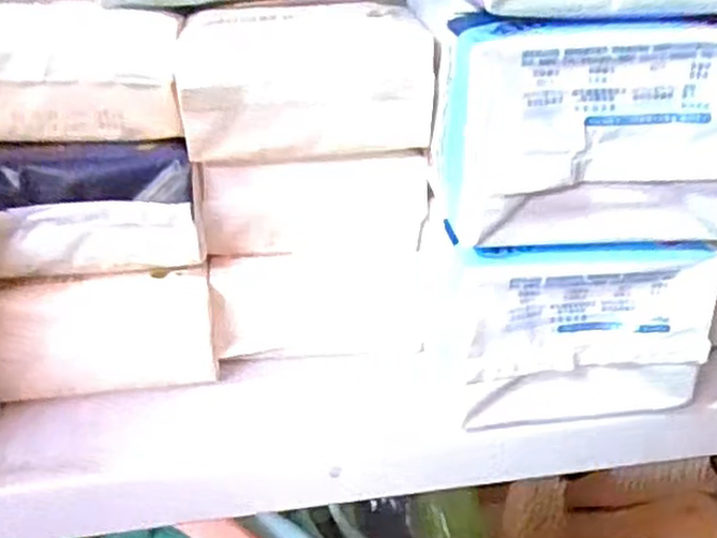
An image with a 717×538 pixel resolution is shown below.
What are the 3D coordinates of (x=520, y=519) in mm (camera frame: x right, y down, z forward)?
(102, 158, 505)

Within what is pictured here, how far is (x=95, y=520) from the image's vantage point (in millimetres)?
290

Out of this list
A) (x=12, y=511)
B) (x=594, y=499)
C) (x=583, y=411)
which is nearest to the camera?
(x=12, y=511)

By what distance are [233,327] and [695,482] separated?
1.344 ft

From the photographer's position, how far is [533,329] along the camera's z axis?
11.67 inches

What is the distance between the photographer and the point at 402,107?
11.58 inches

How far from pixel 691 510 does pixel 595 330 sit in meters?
0.343

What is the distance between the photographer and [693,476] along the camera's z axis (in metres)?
0.584

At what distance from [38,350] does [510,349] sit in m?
0.183

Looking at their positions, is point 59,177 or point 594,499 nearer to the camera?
point 59,177

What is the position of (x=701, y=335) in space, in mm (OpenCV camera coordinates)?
(126, 25, 297)

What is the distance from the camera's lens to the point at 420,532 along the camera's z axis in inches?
18.92

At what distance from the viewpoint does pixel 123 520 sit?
11.50 inches

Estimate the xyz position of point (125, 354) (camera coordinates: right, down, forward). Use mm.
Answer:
(-94, 35, 321)

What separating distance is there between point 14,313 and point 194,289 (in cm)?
6.9

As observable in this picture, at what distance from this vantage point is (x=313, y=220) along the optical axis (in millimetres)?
330

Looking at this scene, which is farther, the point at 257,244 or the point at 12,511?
the point at 257,244

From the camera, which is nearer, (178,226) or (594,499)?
(178,226)

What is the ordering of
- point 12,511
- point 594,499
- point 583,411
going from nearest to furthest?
1. point 12,511
2. point 583,411
3. point 594,499

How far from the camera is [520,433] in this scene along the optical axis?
31.7 cm

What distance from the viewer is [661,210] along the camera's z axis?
0.280m

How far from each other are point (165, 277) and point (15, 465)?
0.090 m

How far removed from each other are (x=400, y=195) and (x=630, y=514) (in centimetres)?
36.5
